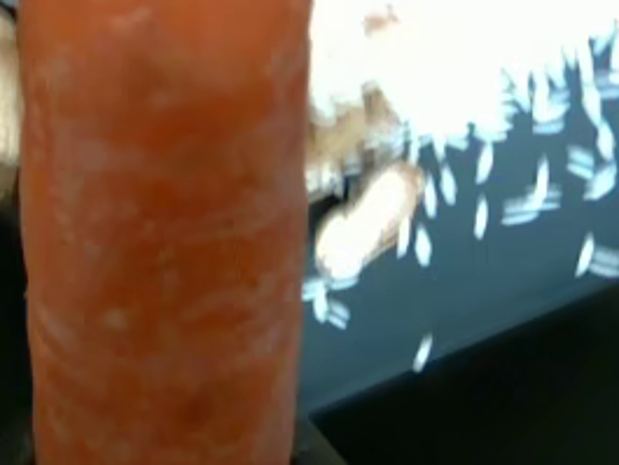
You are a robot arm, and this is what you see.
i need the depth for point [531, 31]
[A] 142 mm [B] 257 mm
A
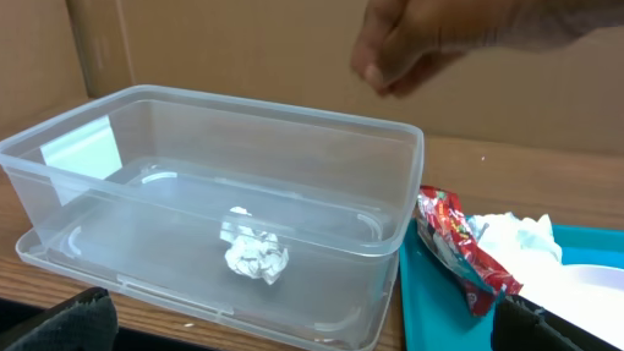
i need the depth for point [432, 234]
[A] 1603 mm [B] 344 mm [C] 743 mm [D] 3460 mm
B
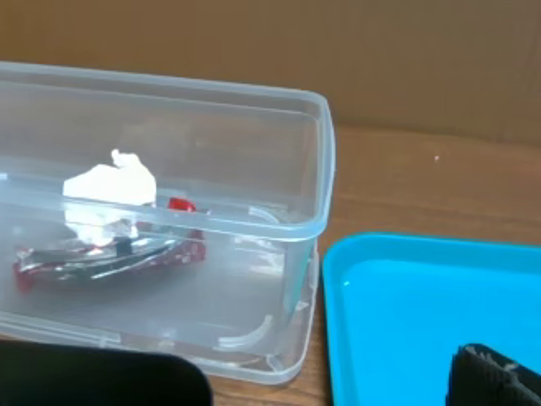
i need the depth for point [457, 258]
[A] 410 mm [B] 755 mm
A
